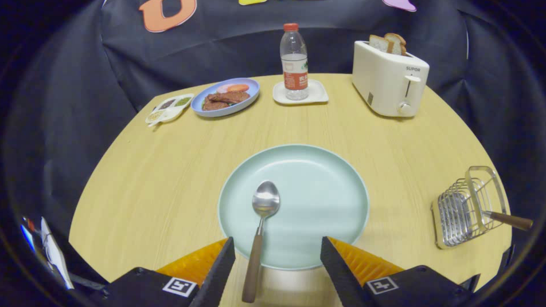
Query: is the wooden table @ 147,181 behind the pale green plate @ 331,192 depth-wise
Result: Yes.
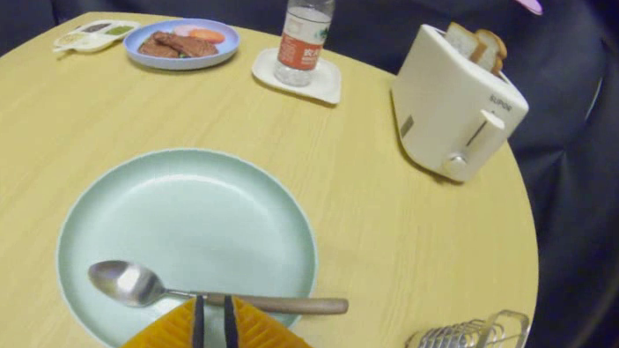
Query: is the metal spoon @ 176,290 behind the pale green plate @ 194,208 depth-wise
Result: No.
